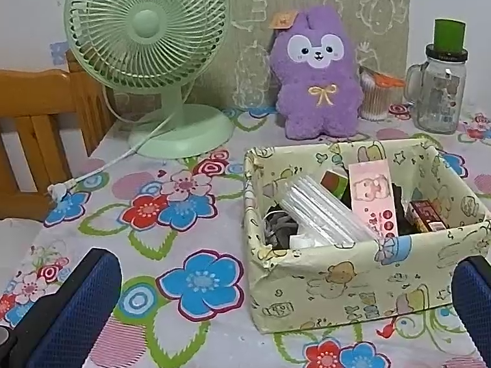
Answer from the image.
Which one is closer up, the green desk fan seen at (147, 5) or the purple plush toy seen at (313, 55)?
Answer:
the green desk fan
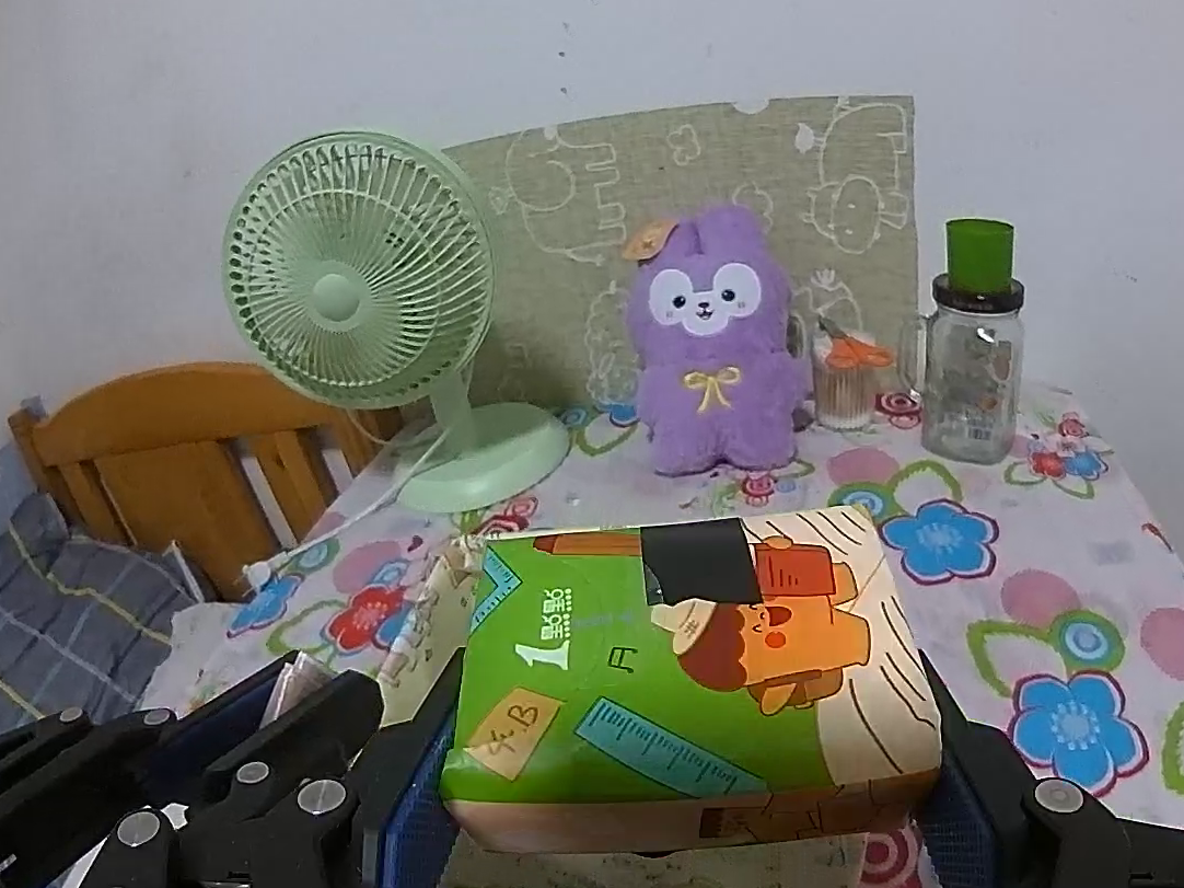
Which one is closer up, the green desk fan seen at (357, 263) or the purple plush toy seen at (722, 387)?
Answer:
the green desk fan
